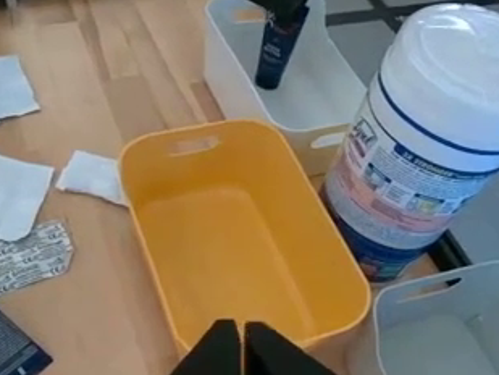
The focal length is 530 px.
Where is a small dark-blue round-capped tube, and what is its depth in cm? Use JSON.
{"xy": [275, 54], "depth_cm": 55.1}
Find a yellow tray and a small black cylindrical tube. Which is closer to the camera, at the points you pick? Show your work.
Yellow tray: pixel (247, 256), depth ≈ 46.9 cm
Small black cylindrical tube: pixel (10, 358), depth ≈ 38.9 cm
Compare the depths: 38.9 < 46.9
Closer to the camera: small black cylindrical tube
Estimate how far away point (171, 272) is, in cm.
45.1
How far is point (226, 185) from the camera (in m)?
0.498
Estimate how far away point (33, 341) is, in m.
0.400
